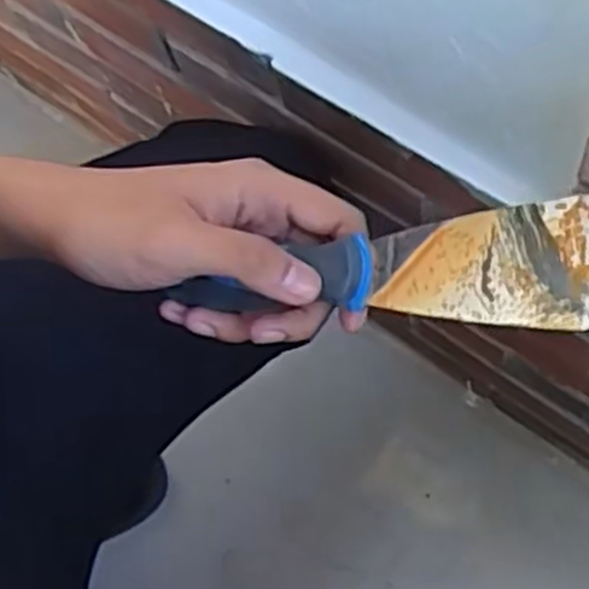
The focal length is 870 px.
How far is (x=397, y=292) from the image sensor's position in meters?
0.347

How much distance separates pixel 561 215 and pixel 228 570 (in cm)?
65.2

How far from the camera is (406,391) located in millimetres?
894

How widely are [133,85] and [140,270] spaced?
0.481 metres

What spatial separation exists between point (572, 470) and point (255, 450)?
1.051 ft

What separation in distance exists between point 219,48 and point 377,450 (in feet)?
1.493

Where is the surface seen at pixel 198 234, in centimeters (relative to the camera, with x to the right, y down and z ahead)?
(-3.7, -2.4, 35.2)

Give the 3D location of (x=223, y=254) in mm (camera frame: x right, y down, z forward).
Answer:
(-27, -16, 347)

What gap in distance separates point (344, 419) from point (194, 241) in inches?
22.72

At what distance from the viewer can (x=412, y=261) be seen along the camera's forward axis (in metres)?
0.343

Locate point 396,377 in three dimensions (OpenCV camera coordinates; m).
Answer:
(0.107, 0.086, 0.898)

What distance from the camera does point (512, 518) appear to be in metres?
0.836

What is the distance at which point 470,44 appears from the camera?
43.0 cm

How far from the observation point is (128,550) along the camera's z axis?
34.46 inches

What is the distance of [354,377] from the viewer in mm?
905

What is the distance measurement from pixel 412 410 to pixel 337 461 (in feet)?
0.302

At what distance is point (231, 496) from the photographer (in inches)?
35.15

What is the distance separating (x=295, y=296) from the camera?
1.162 ft
